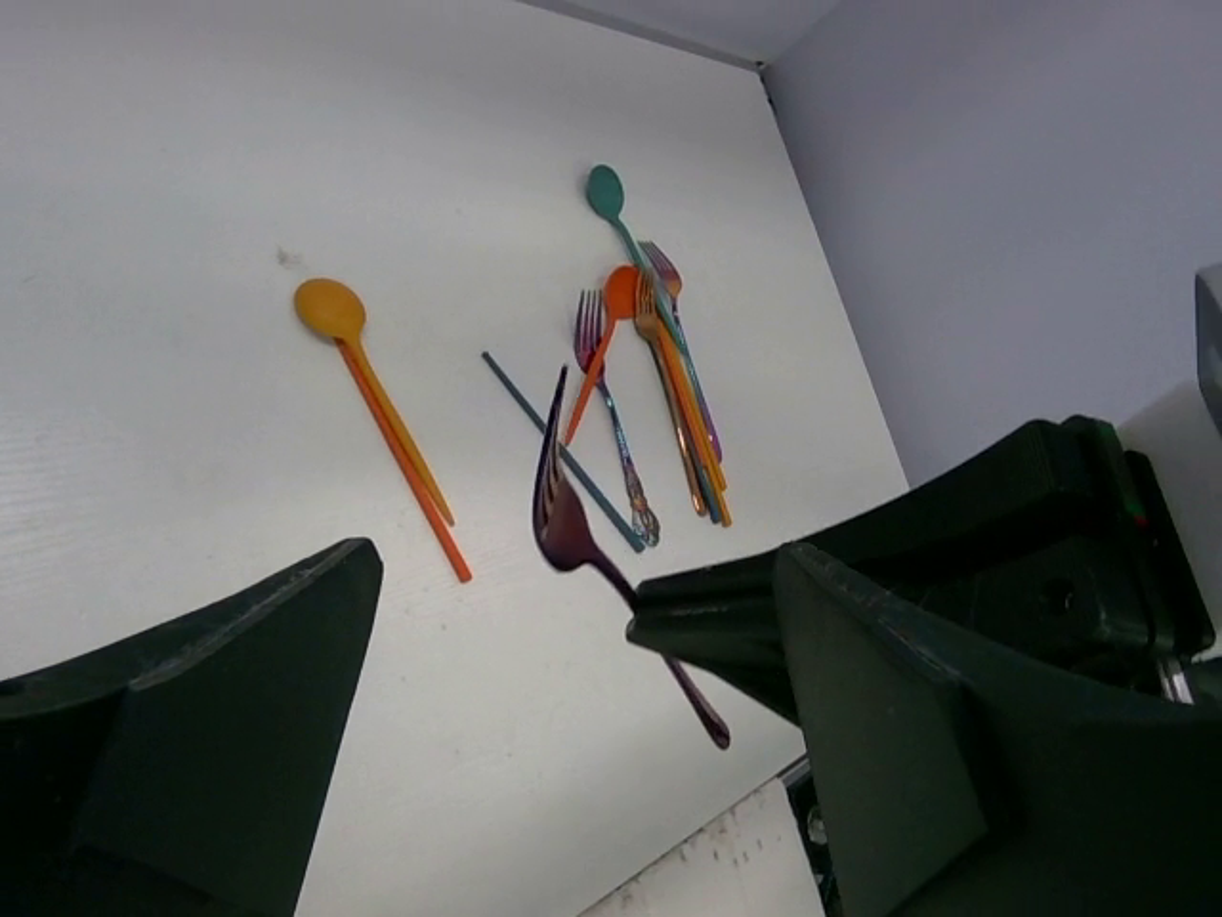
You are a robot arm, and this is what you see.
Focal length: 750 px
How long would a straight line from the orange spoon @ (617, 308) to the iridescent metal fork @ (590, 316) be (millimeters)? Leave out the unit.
30
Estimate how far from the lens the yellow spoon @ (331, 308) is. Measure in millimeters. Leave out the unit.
459
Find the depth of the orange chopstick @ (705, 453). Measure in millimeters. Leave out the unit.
628
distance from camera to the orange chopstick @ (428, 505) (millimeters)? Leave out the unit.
466
